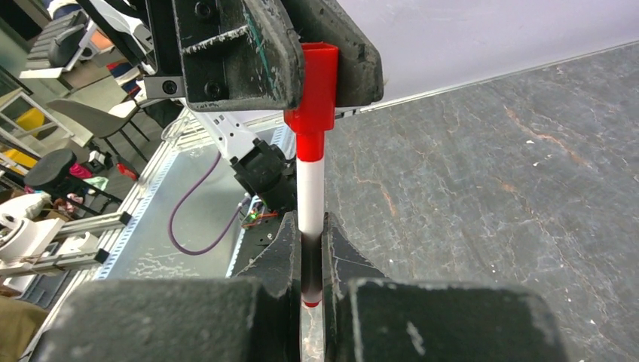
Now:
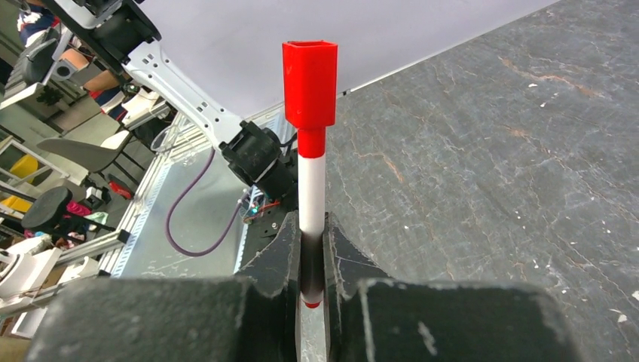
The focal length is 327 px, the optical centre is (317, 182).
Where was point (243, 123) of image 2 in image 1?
[255, 141]
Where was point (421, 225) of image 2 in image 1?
[405, 262]
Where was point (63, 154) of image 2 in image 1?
[71, 116]
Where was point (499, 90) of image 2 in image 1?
[499, 141]
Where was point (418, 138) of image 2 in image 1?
[416, 174]
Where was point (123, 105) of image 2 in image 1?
[137, 82]
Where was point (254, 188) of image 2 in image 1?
[255, 196]
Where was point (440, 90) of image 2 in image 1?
[444, 128]
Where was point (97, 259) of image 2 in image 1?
[97, 235]
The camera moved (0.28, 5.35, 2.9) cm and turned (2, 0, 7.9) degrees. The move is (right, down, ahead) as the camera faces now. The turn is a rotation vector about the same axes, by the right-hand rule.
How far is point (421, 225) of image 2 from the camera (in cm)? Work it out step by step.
In image 1: (405, 262)
Lens distortion: small
Corrected for the turn = (405, 262) rotated by (-2, 0, -7.9) degrees = (417, 261)
Disparity in y = 261 - 225 = 36 px
Pixels from centre = 261 - 182 = 79 px
Depth = (focal length × move down - pixels from centre × move ahead) / disparity = (327 × 5.35 - 79 × 2.9) / 36 = (1749.45 - 229.1) / 36 = 1520.35 / 36 = 42.2 cm
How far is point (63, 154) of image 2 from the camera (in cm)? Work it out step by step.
In image 1: (71, 116)
Lens distortion: small
Corrected for the turn = (71, 116) rotated by (-2, 0, -7.9) degrees = (66, 162)
Disparity in y = 162 - 154 = 8 px, too small to triangulate
Depth by eye ≈ 241.6 cm
